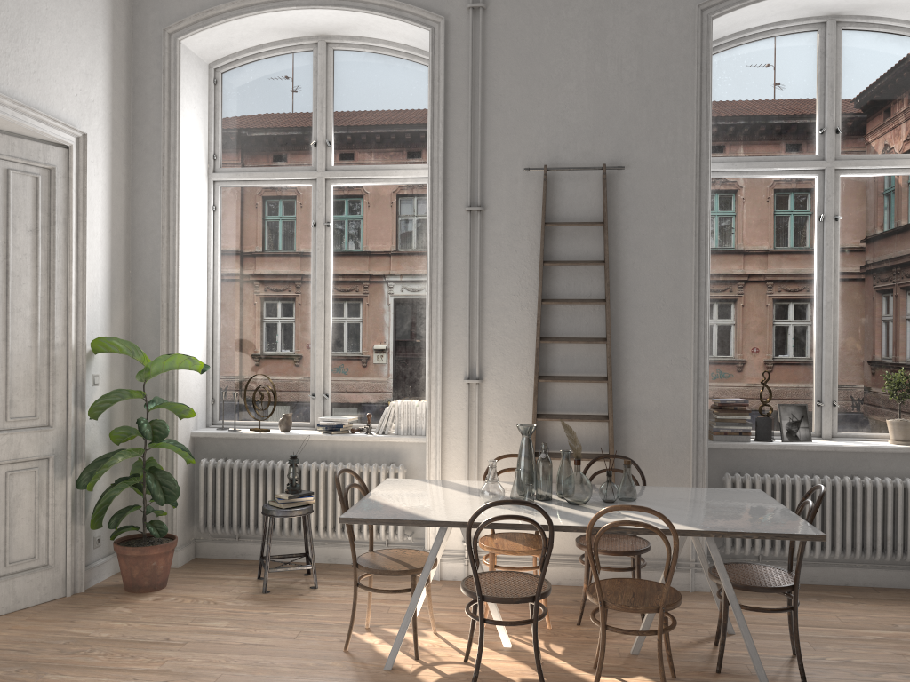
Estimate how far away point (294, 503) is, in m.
5.257
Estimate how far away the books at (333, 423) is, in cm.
578.8
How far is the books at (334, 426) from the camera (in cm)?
580.0
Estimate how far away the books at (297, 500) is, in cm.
527.6
